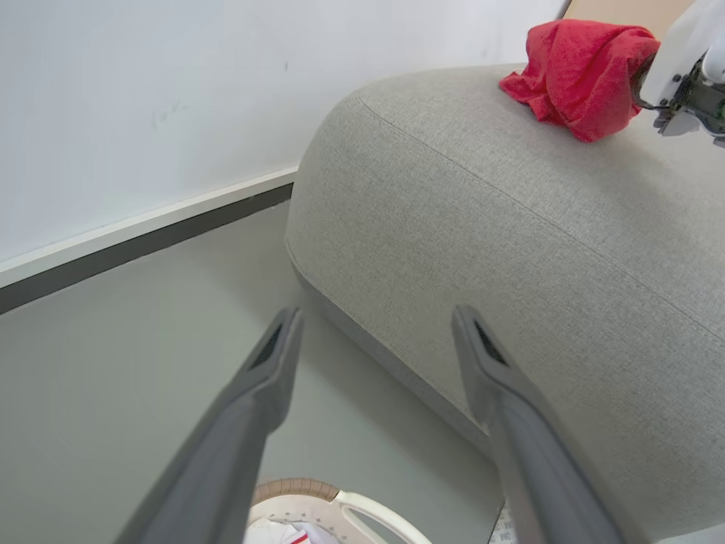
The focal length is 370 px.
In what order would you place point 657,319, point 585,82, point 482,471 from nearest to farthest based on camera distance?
point 657,319 < point 585,82 < point 482,471

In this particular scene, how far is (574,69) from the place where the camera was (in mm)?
327

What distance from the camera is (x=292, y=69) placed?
581 mm

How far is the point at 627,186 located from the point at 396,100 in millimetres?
231

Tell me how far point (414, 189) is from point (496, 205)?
7.5 cm

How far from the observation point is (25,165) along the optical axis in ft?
1.247

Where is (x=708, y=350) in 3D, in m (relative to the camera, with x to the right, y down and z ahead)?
(0.259, 0.059, 0.260)

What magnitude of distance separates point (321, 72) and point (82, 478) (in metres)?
0.644

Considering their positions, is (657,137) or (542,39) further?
(657,137)

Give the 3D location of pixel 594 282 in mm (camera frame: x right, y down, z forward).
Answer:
(184, 9, 287)

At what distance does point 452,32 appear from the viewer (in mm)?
853

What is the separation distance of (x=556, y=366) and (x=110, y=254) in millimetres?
567

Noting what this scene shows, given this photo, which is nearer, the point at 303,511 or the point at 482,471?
the point at 303,511

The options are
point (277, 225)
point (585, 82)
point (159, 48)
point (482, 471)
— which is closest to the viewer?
point (585, 82)

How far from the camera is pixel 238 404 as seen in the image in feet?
0.243

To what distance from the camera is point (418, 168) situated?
34.2 cm

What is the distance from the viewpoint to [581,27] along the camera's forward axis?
1.080 ft

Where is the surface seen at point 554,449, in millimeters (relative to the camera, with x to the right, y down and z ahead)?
(34, 31, 62)

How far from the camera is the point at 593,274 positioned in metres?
0.288

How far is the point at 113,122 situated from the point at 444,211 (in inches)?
15.31

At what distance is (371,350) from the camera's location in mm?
473

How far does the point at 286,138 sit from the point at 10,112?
38.6cm

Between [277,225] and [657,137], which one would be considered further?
[277,225]
